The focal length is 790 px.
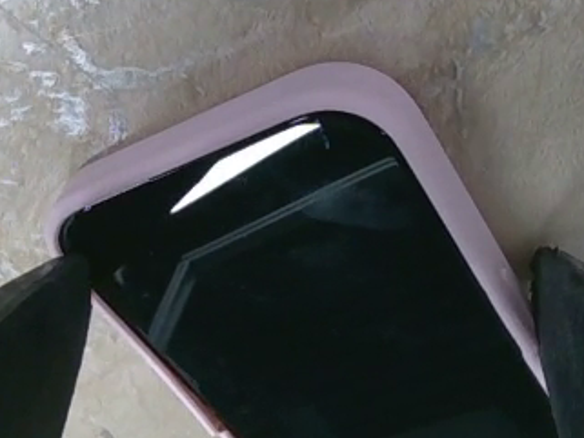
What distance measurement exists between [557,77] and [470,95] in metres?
0.014

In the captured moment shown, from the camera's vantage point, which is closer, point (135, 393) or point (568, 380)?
point (568, 380)

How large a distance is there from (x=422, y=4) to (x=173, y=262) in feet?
0.215

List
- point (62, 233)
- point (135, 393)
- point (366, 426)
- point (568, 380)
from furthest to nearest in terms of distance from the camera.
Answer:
point (135, 393) → point (366, 426) → point (62, 233) → point (568, 380)

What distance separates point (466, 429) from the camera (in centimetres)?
16.8

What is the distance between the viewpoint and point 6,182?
0.510ft

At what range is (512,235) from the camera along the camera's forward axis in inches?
5.80

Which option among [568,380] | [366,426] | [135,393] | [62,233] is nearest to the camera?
[568,380]

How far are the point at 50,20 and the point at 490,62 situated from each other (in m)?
0.073

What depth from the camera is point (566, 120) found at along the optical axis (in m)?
0.130

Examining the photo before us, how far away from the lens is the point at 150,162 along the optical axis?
140 millimetres

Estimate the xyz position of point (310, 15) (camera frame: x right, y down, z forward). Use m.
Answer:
(0.003, -0.032, 0.124)

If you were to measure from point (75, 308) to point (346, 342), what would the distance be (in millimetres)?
52

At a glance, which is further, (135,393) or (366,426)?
(135,393)

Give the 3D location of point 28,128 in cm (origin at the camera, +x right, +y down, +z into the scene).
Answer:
(-4.9, -1.7, 14.6)

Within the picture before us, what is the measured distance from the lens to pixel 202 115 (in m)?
0.137

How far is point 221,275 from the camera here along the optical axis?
5.87 inches

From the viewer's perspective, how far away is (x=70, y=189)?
0.149 m

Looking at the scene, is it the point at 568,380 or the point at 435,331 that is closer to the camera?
the point at 568,380

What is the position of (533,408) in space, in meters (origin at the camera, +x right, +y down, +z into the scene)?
(0.050, 0.039, 0.163)

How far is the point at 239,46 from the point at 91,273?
5.4 cm

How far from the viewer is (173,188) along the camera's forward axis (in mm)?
139

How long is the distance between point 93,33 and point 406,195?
0.059 meters
